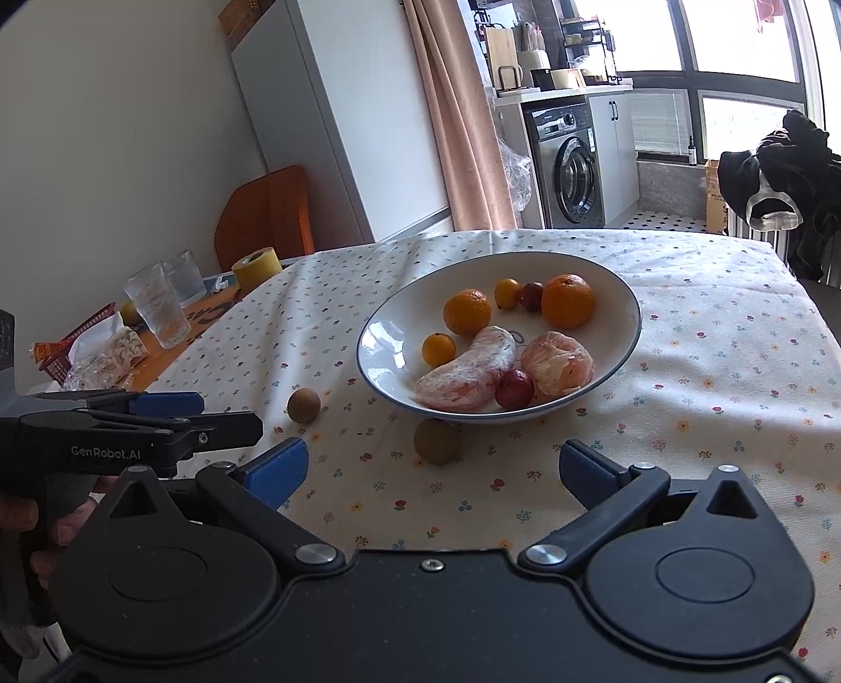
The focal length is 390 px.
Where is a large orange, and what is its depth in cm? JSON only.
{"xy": [567, 302], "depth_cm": 27.8}
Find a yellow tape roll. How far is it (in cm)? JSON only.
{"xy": [258, 266], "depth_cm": 57.6}
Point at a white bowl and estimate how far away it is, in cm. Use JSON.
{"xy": [389, 361], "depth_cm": 29.2}
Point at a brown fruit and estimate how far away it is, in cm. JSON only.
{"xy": [530, 297], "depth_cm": 31.1}
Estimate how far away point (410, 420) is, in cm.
26.3
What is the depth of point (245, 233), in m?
1.200
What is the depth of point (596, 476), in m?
0.100
